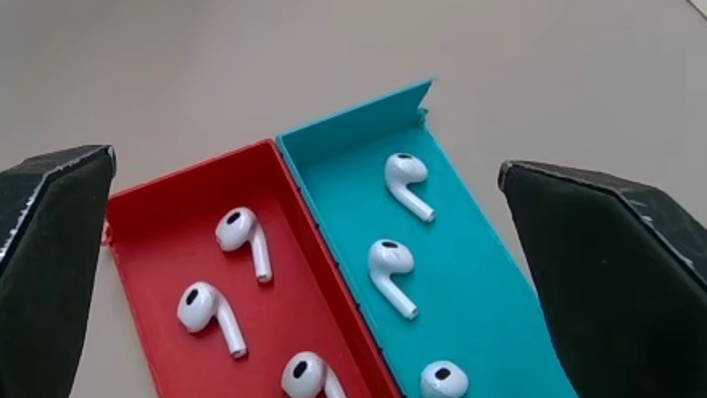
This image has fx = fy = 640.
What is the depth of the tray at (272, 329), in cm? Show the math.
Real size ≈ 7.6 cm
Opposite edges: (157, 388), (347, 292)
Apparent size = √((347 - 157)² + (388 - 292)²) = 213 px
Depth = focal length · real size / apparent size = 640 · 7.6 / 213 = 22.8 cm
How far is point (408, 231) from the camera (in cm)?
25.8
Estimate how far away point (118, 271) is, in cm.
24.7
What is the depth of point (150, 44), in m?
0.321
